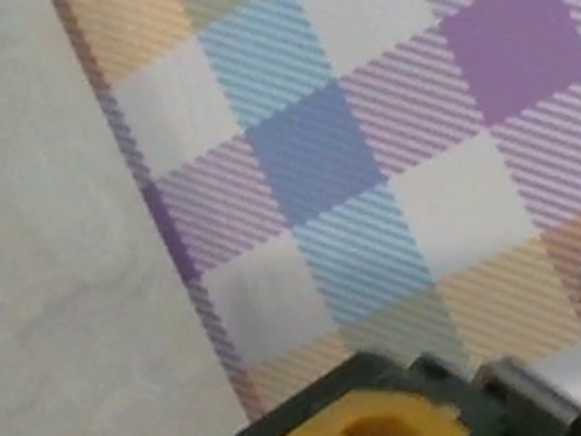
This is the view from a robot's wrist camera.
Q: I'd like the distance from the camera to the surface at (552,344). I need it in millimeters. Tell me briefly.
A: Looking through the camera, the surface at (552,344) is about 664 mm away.
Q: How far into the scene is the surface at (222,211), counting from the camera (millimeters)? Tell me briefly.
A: The surface at (222,211) has a depth from the camera of 745 mm.
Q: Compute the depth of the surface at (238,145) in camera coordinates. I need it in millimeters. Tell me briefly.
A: The z-distance from the camera to the surface at (238,145) is 738 mm.
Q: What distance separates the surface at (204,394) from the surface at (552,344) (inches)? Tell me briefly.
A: The surface at (204,394) and the surface at (552,344) are 10.5 in apart.
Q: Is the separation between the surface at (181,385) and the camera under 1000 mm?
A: Yep.
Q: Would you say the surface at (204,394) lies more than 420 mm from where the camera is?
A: Yep.
